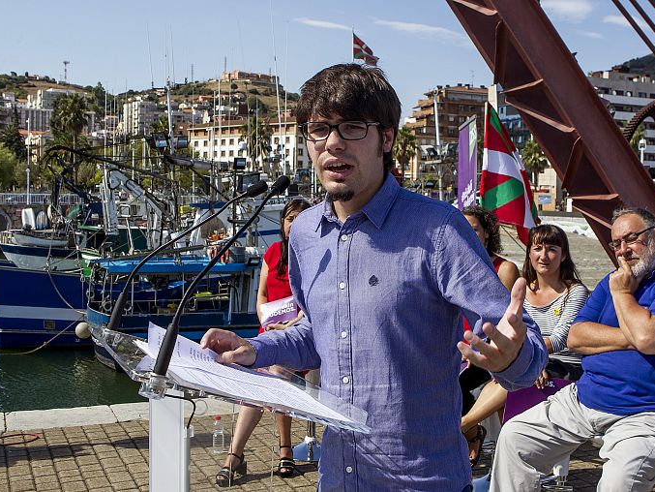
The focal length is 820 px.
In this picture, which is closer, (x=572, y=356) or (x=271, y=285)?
(x=572, y=356)

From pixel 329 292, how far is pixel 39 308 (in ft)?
69.1

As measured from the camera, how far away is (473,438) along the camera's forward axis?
507 cm

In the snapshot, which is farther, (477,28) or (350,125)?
(477,28)

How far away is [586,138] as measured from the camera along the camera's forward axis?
20.4 feet

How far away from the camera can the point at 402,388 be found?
214cm

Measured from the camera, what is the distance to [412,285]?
83.7 inches

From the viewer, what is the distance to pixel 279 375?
242cm

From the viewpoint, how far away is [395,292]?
2137 millimetres

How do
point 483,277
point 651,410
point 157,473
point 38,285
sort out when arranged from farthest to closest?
point 38,285 → point 651,410 → point 157,473 → point 483,277

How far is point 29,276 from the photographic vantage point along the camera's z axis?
21.5 m

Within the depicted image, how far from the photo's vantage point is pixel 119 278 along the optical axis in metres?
18.6

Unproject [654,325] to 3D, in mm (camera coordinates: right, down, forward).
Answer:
(1510, 369, 3743)

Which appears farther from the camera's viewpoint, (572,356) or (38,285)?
(38,285)

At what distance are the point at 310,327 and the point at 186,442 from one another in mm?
507

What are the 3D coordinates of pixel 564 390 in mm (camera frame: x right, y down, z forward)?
(1264, 772, 4334)

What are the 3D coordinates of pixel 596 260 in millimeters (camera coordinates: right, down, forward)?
(11096, 579, 33496)

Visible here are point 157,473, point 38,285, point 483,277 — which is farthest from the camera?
point 38,285

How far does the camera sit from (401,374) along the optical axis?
7.04 feet

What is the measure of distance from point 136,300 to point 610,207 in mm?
15618

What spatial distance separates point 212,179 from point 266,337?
19297mm

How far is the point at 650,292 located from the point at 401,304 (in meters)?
2.34

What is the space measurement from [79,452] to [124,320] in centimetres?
1191
